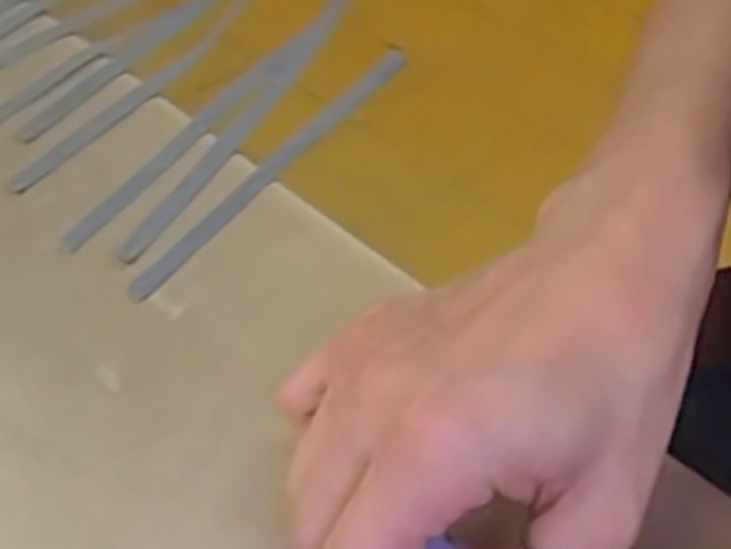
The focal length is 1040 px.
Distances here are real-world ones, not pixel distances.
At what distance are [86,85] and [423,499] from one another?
24.1 centimetres

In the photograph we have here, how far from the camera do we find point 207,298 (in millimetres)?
338

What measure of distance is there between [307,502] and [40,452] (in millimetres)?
84

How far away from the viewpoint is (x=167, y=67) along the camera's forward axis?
1.354 ft

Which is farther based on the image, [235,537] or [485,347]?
[235,537]

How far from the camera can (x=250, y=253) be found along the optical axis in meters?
0.351

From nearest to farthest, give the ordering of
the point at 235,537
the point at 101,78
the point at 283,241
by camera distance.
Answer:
the point at 235,537, the point at 283,241, the point at 101,78

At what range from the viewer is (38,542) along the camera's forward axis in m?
0.276

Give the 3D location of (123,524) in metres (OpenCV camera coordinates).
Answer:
(-0.066, 0.068, 0.281)

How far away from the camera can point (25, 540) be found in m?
0.276

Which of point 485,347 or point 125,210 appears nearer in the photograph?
point 485,347

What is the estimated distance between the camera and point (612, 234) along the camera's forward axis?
0.887 ft

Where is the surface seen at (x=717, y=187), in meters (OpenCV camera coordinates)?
(0.092, -0.023, 0.285)

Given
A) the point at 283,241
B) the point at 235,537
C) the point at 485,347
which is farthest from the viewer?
the point at 283,241

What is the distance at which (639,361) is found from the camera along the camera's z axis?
0.825 feet

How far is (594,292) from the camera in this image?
256 millimetres

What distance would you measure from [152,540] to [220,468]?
0.027 m

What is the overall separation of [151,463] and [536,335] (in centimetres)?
11.6

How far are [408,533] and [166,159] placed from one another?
0.193 metres

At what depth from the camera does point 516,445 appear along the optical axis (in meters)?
0.236

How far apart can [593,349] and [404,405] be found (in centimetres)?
4.6

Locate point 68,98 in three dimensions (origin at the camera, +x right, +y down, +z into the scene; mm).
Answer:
(-116, -68, 396)
